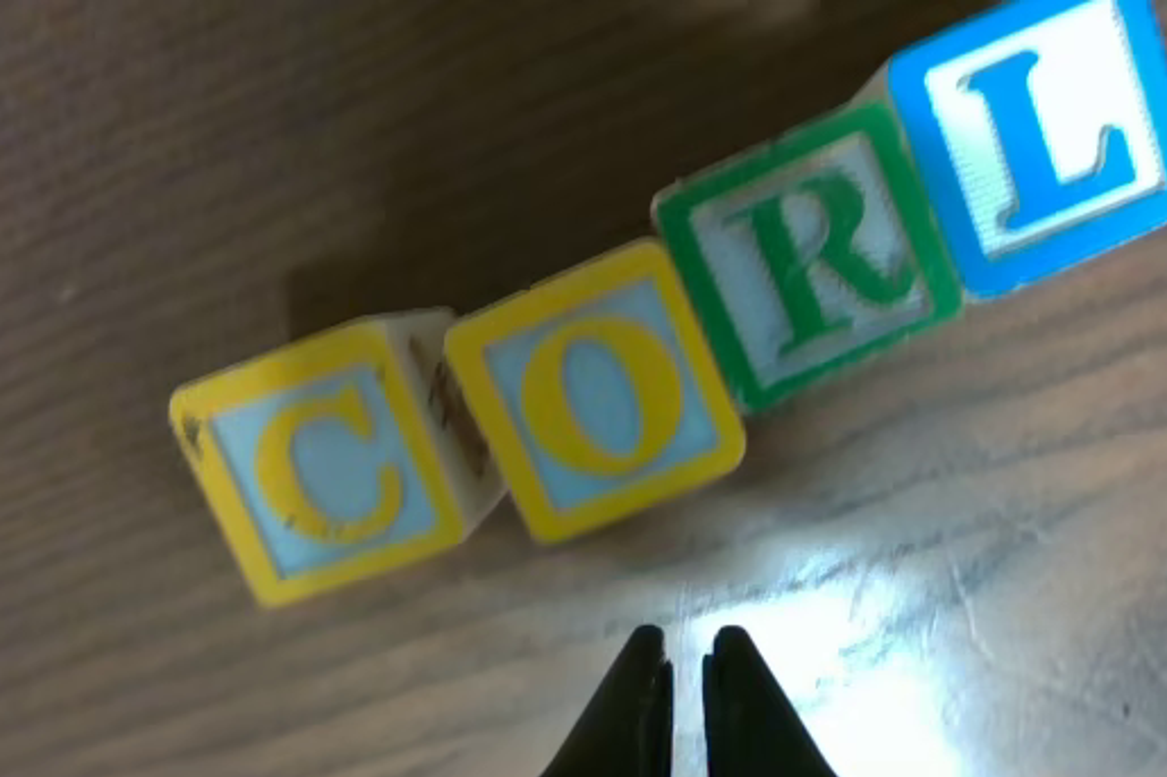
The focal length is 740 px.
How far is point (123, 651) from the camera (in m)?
0.129
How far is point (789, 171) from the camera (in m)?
0.085
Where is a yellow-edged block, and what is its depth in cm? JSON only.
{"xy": [581, 363], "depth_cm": 8.8}
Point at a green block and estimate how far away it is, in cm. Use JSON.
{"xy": [798, 227], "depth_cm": 8.6}
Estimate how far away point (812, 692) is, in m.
0.129
